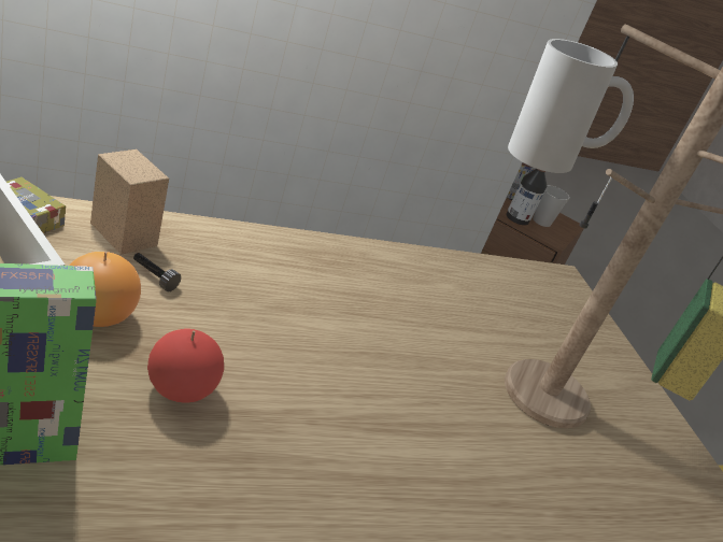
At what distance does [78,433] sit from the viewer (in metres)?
0.60

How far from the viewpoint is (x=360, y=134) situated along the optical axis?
1265 millimetres

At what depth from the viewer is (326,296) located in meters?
0.91

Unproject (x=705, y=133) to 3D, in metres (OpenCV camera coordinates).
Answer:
(0.310, -0.124, 0.677)

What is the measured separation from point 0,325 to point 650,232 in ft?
1.90

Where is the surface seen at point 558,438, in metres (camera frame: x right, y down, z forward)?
(0.216, 0.183, 0.820)

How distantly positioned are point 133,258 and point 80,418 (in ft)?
0.93

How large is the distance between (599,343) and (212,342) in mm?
552

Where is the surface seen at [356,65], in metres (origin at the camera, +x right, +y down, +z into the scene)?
(-0.007, -0.327, 1.189)

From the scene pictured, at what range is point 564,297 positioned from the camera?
42.37 inches

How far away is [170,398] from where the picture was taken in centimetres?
68.1

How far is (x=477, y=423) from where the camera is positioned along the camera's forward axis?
80.1 centimetres

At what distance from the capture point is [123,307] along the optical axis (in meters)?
0.73

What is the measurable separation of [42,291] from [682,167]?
55.9 cm

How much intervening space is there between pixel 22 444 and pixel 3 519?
0.188 feet

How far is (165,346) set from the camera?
0.68 meters

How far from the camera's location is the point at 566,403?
33.50 inches
